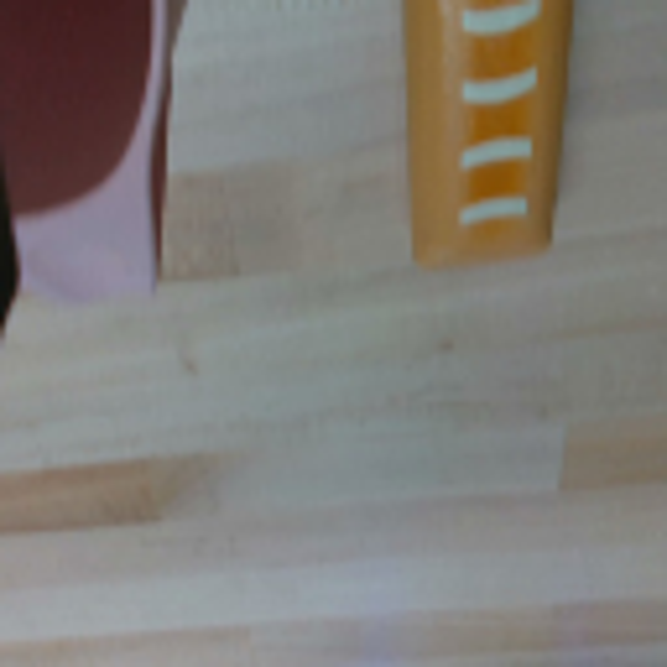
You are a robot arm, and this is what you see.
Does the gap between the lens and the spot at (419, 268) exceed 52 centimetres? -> No
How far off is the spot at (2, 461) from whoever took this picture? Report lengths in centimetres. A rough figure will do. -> 31 centimetres
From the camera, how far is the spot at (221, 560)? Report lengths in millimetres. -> 351 millimetres
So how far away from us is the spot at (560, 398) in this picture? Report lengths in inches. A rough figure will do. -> 11 inches
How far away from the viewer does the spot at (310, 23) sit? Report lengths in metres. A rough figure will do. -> 0.21 metres
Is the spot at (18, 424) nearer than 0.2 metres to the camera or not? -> No
